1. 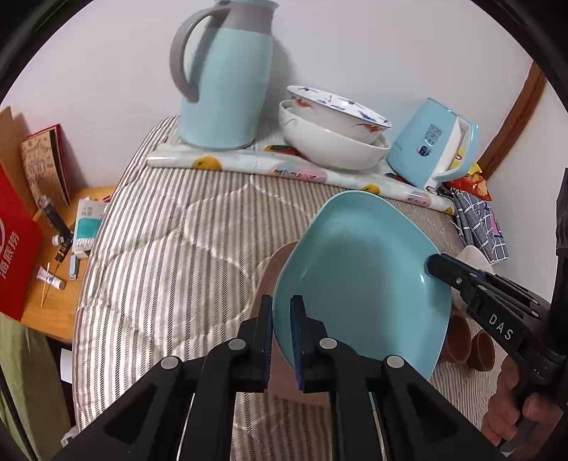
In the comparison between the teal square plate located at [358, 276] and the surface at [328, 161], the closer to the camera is the teal square plate located at [358, 276].
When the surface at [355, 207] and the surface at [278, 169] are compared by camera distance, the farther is the surface at [278, 169].
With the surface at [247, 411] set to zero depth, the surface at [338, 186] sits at 175 mm.
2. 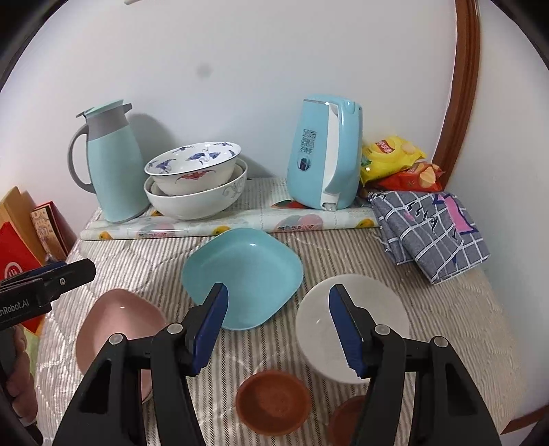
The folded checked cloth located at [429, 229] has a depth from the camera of 318 mm.
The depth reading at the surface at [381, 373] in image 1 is 63 mm.
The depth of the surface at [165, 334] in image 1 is 152 mm.
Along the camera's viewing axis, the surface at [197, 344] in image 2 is 68 mm out.
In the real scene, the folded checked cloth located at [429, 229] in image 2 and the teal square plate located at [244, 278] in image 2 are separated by 335 mm, point to point.
